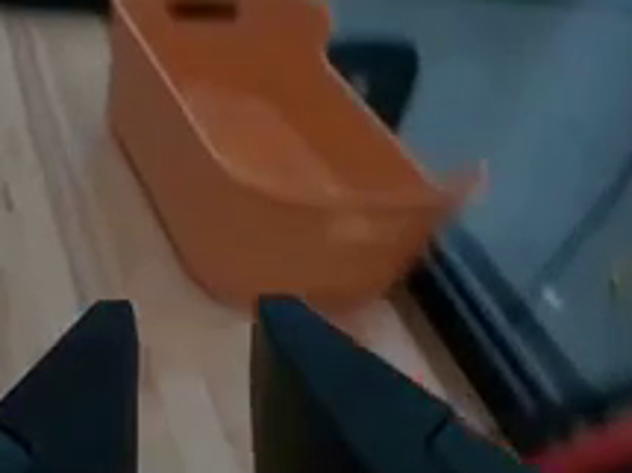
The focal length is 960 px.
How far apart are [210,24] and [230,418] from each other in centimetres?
26.4

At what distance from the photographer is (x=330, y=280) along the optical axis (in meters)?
0.469

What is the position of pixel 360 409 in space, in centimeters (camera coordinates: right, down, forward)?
(0.3, 1.4, 8.0)

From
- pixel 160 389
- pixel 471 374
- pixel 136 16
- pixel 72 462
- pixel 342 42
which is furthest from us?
pixel 342 42

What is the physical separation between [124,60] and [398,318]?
0.634ft

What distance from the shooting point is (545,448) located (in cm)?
30.7

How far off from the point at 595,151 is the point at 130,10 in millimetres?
2355

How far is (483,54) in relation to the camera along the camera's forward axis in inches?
119.15

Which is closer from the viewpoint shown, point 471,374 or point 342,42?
point 471,374

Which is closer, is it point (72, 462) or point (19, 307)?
point (72, 462)

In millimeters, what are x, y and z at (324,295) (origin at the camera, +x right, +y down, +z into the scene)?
(2, 28, 479)

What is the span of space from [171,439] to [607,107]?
9.104 ft

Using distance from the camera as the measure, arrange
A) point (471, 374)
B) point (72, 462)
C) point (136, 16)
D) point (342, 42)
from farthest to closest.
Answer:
point (342, 42)
point (136, 16)
point (471, 374)
point (72, 462)

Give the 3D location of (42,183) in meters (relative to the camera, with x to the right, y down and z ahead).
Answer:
(-0.143, -0.027, 0.487)

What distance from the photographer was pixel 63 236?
1.516 feet

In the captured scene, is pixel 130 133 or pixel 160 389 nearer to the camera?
pixel 160 389

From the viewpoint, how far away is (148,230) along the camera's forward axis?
487mm

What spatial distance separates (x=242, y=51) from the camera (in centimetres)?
59.3

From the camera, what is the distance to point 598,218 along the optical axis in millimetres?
2450

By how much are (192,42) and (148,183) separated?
11.9cm

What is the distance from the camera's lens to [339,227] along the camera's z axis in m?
0.438

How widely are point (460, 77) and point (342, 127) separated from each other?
2.345 metres

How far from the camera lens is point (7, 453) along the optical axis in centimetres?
6.7
